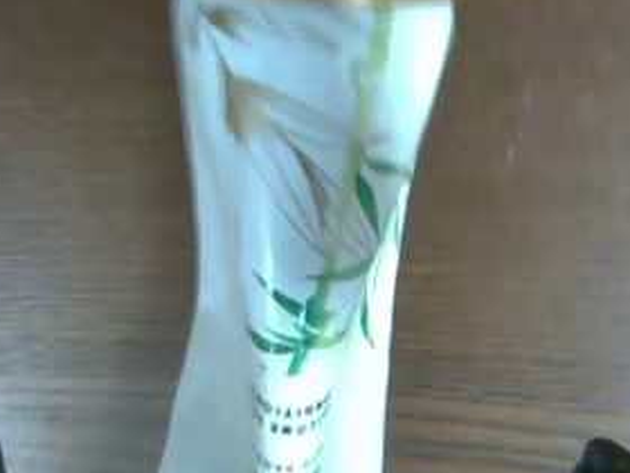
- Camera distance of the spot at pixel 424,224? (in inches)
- approx. 6.5 in
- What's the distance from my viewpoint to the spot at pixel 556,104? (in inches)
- approx. 6.1 in
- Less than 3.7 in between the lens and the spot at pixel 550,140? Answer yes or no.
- no
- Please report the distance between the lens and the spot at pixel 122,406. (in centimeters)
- approx. 19.6 cm
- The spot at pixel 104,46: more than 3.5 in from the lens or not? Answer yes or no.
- yes
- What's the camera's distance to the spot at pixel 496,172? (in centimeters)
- approx. 16.0 cm
